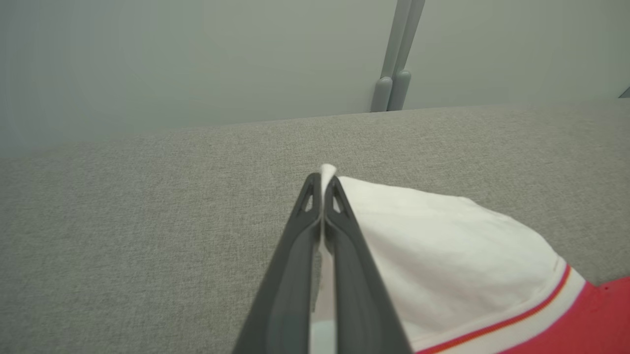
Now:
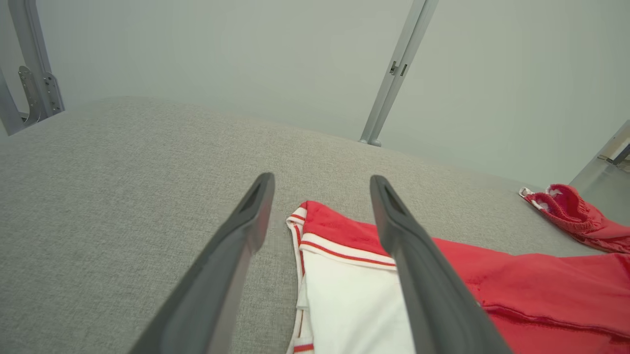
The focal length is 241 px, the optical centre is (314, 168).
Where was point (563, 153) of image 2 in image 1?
out of view
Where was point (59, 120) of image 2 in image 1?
out of view
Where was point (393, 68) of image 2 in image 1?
out of view
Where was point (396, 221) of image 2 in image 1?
on the gripper
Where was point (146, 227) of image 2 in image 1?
out of view
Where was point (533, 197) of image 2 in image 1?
out of view
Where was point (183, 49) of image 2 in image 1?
[55, 31]
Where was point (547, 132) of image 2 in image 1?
out of view
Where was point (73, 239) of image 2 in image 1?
out of view
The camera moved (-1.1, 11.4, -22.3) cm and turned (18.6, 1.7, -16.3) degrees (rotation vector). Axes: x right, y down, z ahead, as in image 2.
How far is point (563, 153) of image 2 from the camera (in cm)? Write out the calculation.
Match in image 1: out of view, so can't triangulate
Estimated depth ≈ 91.0 cm
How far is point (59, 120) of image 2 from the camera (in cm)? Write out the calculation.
Match in image 1: out of view, so can't triangulate
Estimated depth ≈ 30.6 cm
